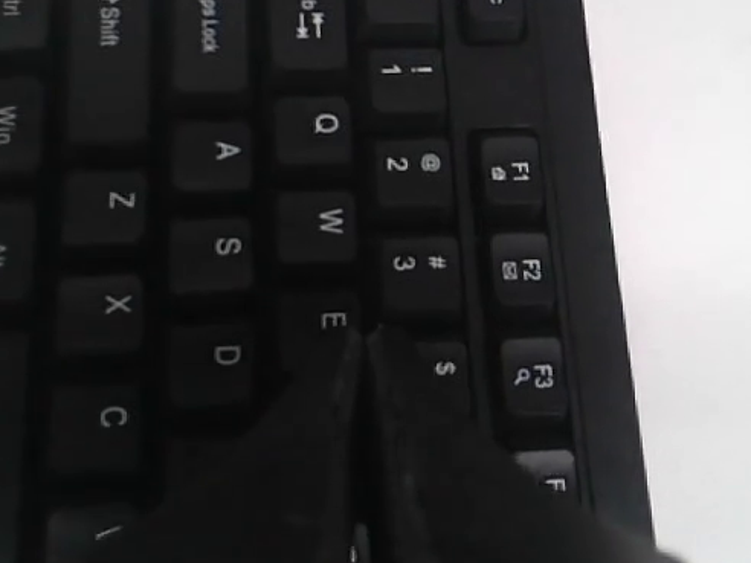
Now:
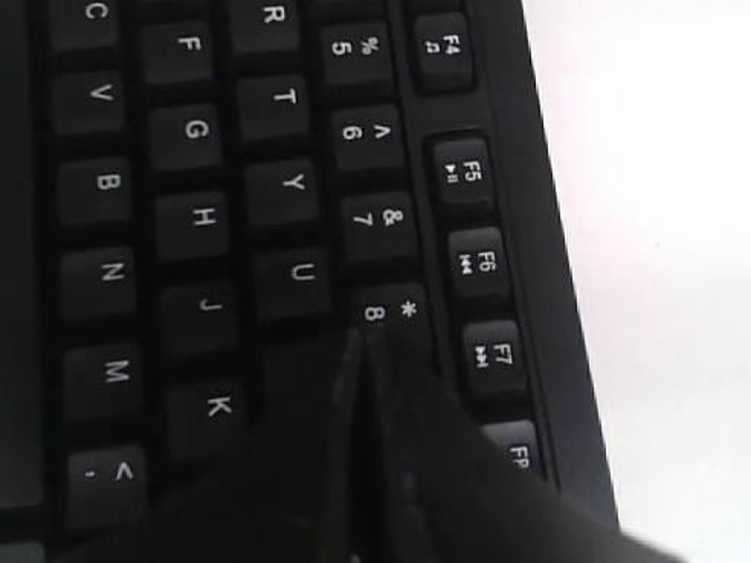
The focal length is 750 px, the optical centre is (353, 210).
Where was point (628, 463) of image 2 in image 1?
out of view
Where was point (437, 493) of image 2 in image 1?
on the gripper
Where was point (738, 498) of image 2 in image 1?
out of view
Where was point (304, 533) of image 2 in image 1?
on the gripper
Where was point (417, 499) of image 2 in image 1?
on the gripper
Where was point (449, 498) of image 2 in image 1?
on the gripper
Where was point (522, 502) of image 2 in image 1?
on the gripper
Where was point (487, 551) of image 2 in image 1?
on the gripper
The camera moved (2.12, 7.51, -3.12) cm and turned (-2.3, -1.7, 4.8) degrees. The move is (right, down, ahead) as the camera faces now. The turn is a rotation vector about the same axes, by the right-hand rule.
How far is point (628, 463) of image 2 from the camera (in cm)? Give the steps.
Same point in image 1: out of view, so can't triangulate
Depth by eye ≈ 17.0 cm
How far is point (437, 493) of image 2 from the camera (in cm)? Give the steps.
Same point in image 1: it moves with the camera, so can't triangulate
Depth by eye ≈ 6.9 cm
